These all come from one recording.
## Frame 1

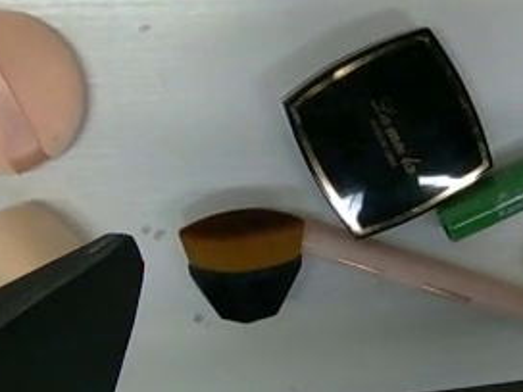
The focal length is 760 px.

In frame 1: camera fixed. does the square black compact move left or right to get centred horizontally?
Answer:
left
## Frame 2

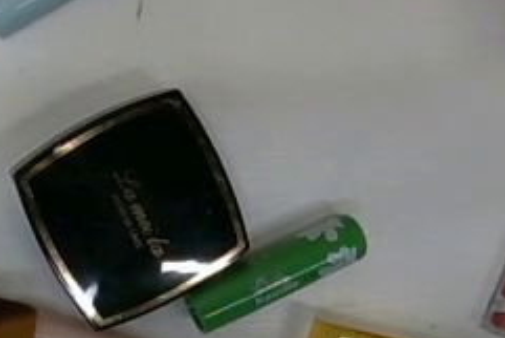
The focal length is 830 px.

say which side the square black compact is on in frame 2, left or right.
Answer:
left
